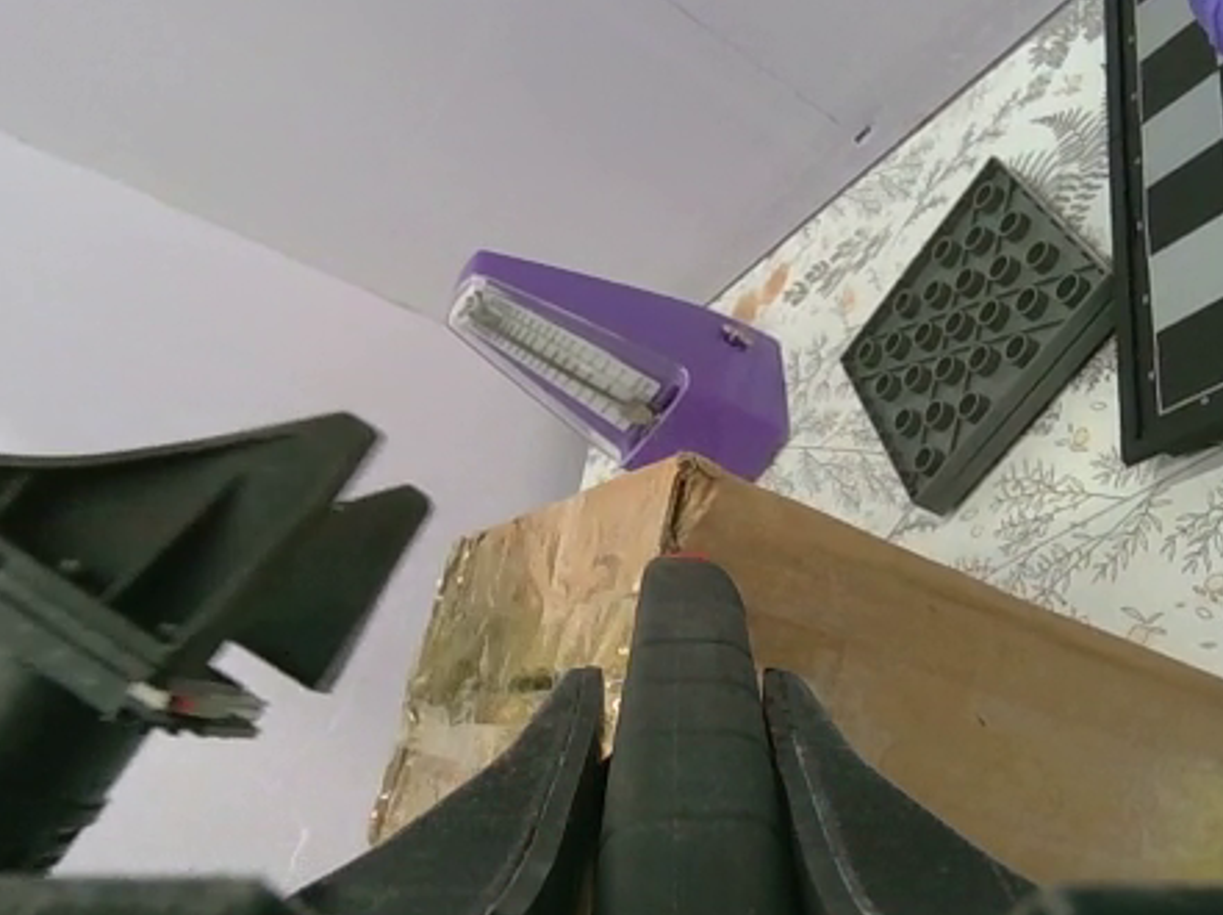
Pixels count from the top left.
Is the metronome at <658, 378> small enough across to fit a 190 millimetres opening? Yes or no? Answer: Yes.
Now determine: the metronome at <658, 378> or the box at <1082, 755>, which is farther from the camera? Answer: Looks like the metronome.
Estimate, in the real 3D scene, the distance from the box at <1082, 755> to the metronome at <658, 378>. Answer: Around 16.3 inches.
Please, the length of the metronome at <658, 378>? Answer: About 8.0 inches.
